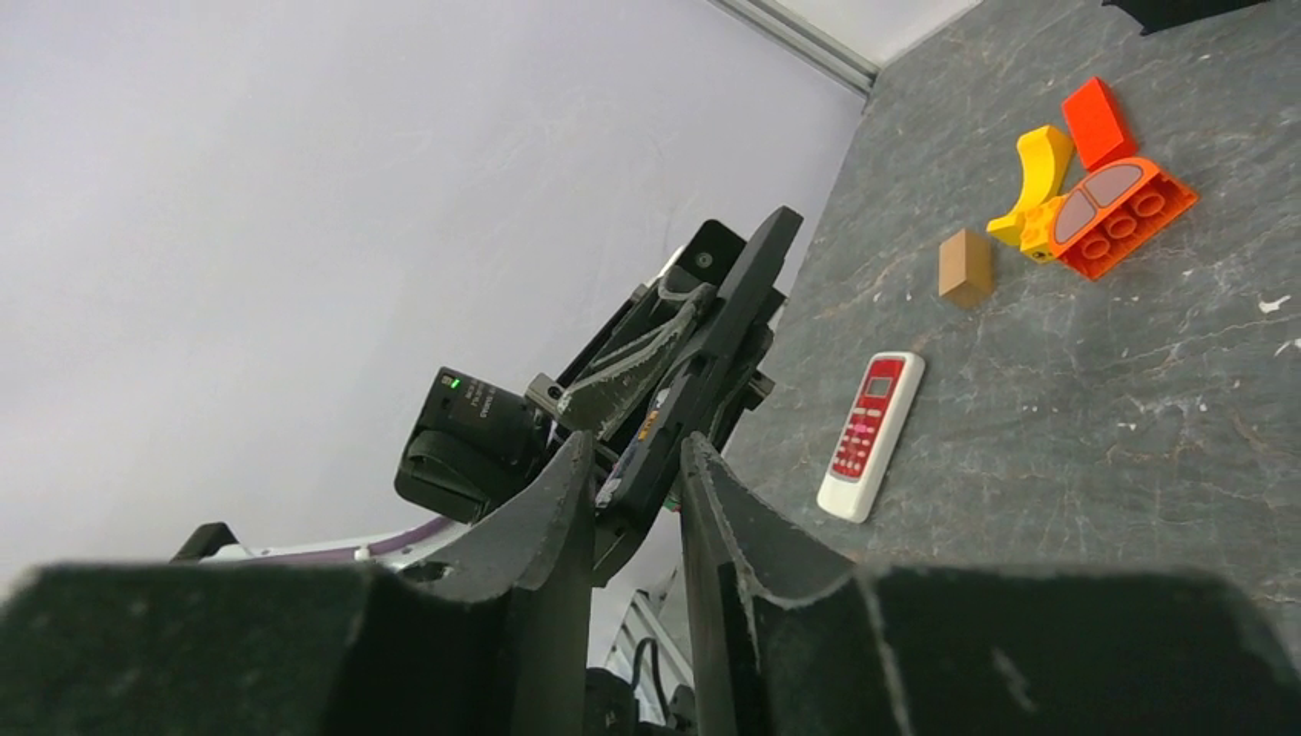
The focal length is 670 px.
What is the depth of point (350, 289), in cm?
72.6
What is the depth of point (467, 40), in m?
0.750
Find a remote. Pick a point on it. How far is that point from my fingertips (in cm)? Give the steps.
Where the fingertips would meet: pixel (640, 445), depth ≈ 15.0 cm
Remote: pixel (892, 376), depth ≈ 49.8 cm
Forward = object depth - fingertip depth = 49.8 - 15.0 = 34.8 cm
Right of the fingertips ≈ 18.6 cm
Down from the fingertips ≈ -1.2 cm
Straight-line distance = sqrt(forward^2 + right^2 + down^2) = sqrt(34.8^2 + 18.6^2 + (-1.2)^2) = 39.5 cm
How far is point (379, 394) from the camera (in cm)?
73.6
